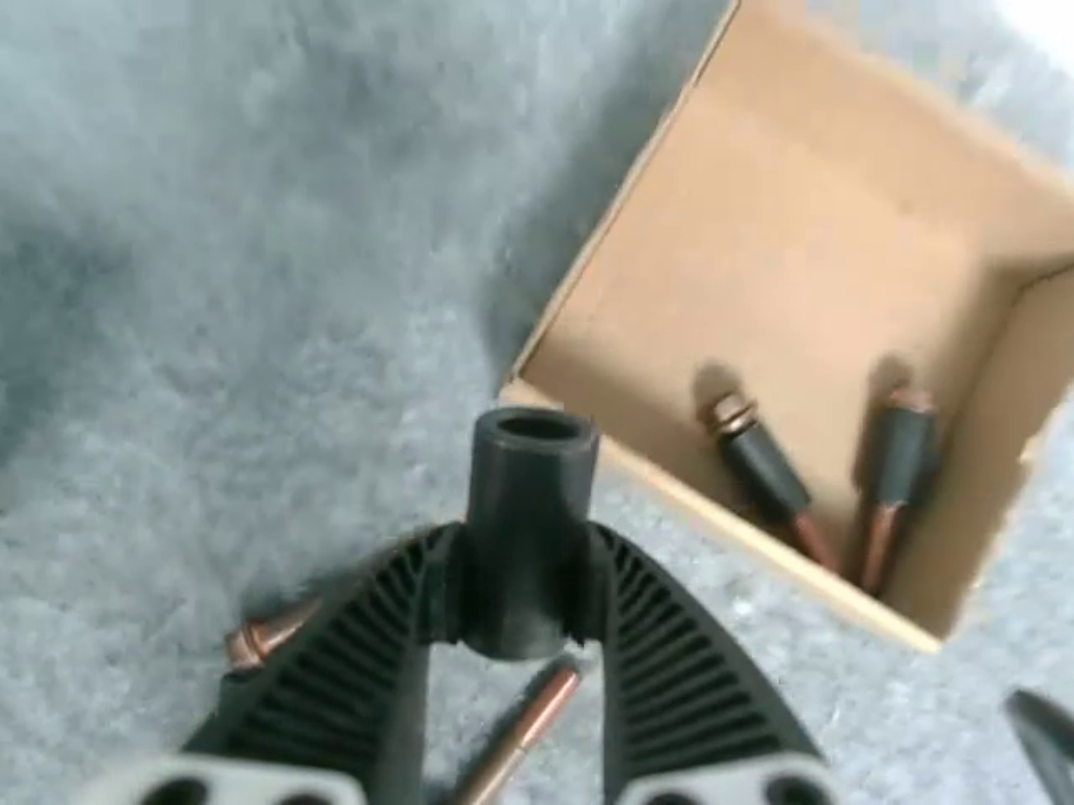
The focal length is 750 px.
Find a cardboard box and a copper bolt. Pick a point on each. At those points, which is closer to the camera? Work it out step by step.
Cardboard box: at (818, 230), depth ≈ 28.3 cm
Copper bolt: at (509, 750), depth ≈ 25.3 cm
Comparison: 25.3 < 28.3
Closer: copper bolt
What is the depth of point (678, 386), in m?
0.274
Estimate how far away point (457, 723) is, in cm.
25.7
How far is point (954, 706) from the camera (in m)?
0.272
